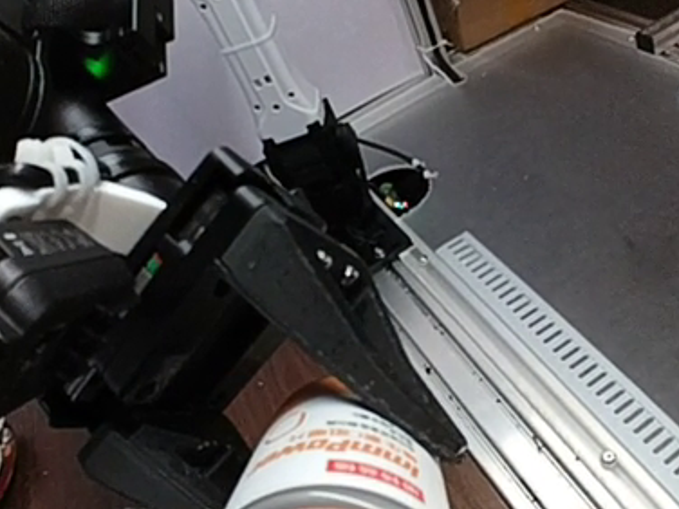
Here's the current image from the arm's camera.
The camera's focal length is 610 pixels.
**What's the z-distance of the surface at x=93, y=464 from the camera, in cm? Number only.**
15.9

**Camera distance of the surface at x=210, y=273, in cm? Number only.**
15.9

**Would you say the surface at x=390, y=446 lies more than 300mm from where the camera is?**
no

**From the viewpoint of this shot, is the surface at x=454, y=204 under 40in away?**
yes

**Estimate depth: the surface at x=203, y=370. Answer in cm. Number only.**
19.2

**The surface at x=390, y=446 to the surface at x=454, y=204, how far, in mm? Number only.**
526

